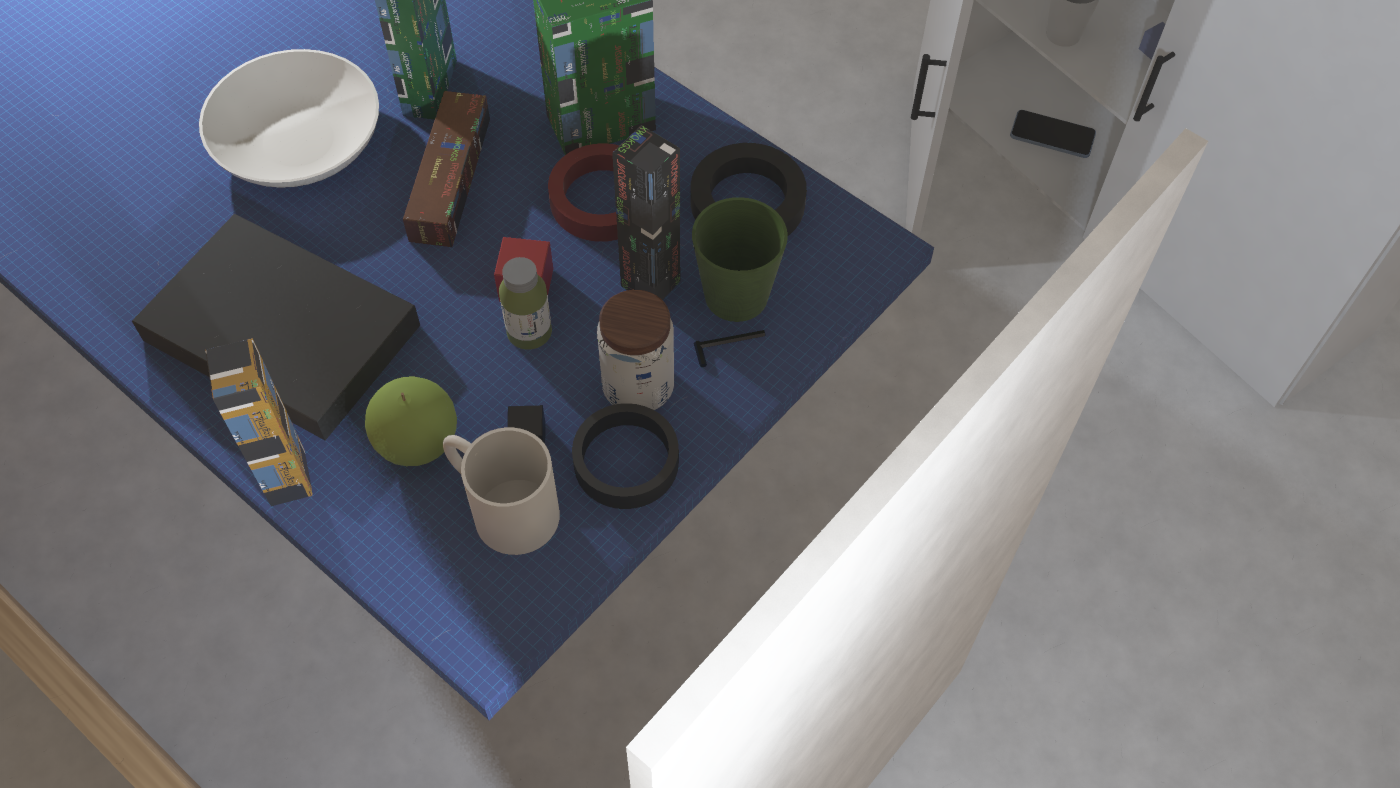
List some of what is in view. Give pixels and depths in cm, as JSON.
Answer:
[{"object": "cup", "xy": [738, 248], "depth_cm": 134.9}]

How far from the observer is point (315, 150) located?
1.45m

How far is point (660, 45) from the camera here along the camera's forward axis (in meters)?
2.71

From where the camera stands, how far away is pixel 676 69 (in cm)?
267.3

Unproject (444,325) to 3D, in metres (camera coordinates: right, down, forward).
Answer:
(-0.240, -0.064, 1.340)

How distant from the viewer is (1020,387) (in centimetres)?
106.4

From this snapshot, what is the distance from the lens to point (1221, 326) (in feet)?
7.53

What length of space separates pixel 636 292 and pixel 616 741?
968 mm

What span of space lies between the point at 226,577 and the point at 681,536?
0.68 metres

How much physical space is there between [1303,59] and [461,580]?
1345mm

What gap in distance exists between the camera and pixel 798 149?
257.3 cm

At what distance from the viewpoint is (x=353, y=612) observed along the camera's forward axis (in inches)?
82.60

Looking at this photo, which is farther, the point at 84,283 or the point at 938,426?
the point at 84,283

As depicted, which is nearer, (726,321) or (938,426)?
(938,426)

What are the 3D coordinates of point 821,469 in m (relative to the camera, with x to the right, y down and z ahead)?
(0.190, 0.118, 2.231)

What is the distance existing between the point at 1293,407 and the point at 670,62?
126.2cm

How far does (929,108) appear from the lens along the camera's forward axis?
2.25m

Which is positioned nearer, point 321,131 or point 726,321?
point 726,321
